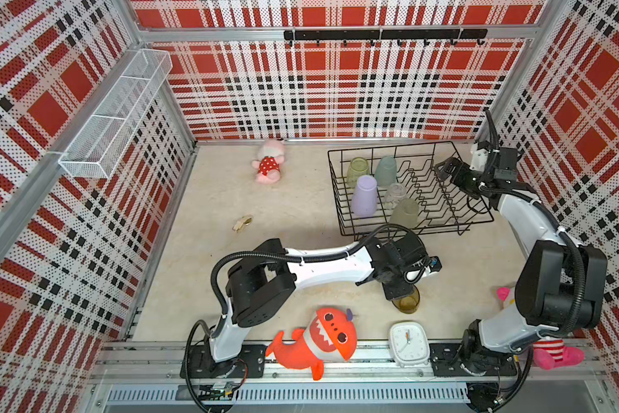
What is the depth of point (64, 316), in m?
0.665
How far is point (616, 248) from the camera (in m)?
0.701
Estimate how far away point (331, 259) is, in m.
0.523
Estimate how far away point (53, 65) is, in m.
0.646
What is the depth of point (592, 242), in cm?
76.5
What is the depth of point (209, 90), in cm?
109.5
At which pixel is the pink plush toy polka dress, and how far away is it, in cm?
(270, 153), 110.7 cm
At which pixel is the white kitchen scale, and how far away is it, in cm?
(410, 340), 75.3 cm
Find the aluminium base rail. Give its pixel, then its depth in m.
(127, 376), 0.730 m
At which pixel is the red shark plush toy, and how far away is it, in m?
(333, 332), 0.711 m
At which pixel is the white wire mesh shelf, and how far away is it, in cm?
(114, 123), 75.5 cm
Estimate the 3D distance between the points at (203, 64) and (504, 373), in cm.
120.2
